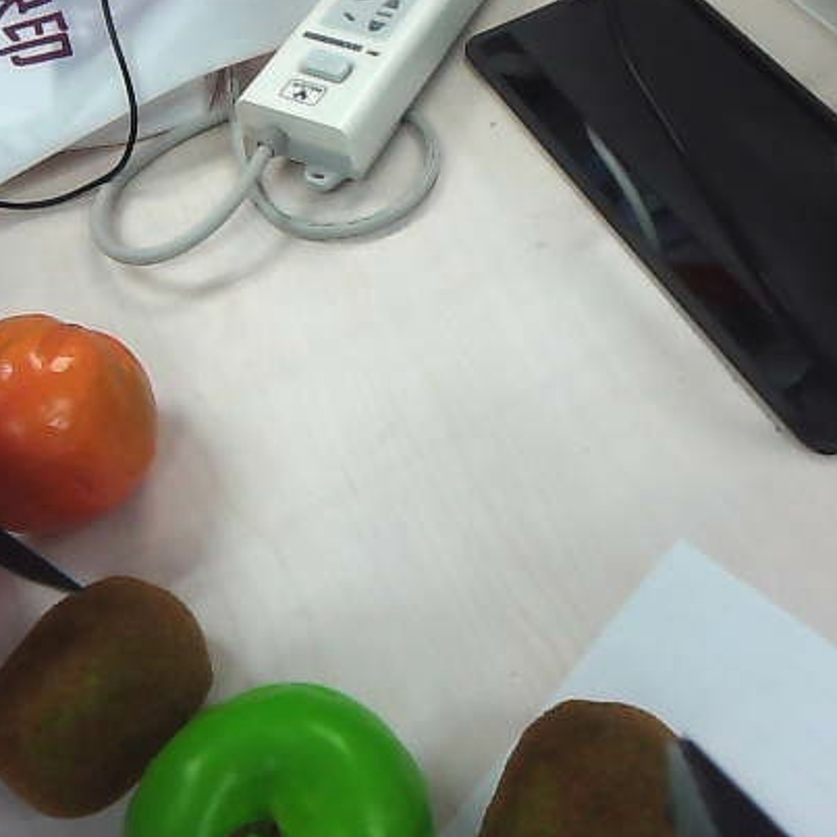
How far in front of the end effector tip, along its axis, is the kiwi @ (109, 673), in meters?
about 0.128 meters
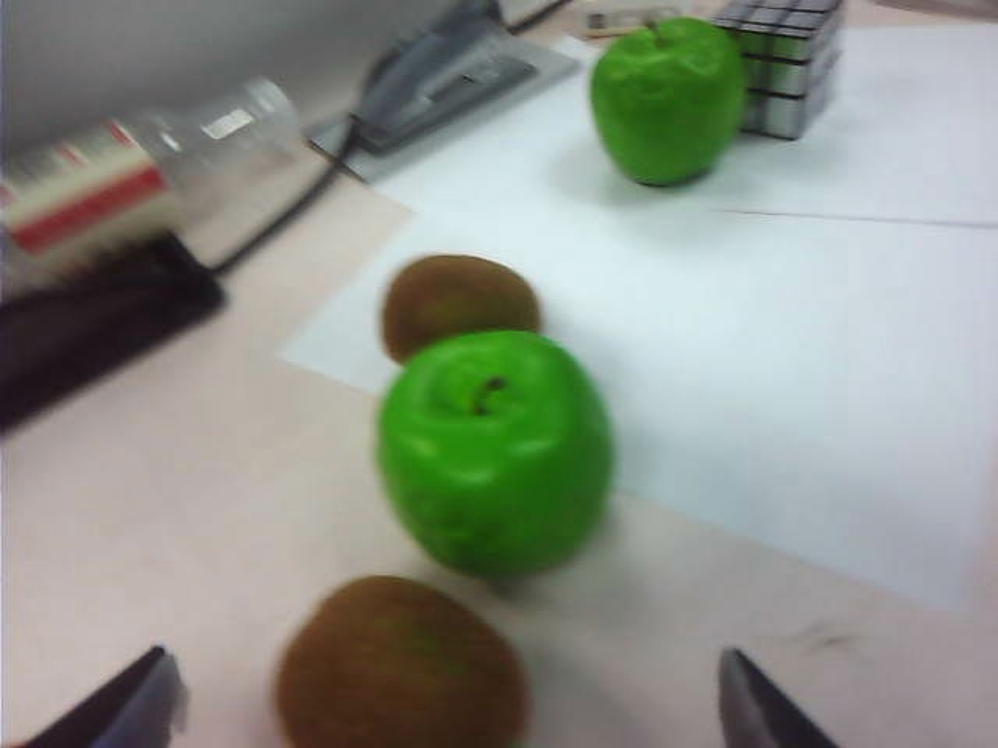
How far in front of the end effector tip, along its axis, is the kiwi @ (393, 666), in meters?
about 0.059 meters
